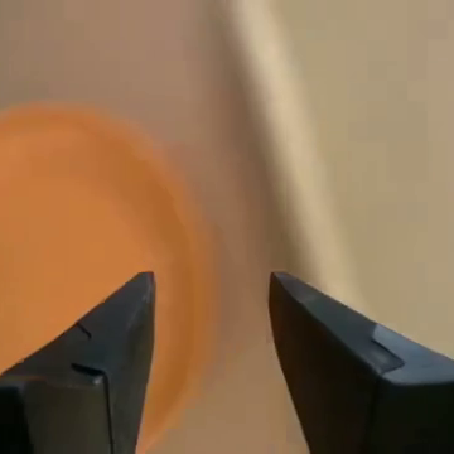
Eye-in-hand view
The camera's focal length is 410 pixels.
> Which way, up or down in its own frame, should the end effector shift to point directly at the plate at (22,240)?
It's down in the gripper's frame.
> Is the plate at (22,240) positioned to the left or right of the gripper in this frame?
Left!
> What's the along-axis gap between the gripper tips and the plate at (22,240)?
19.6 cm or so.
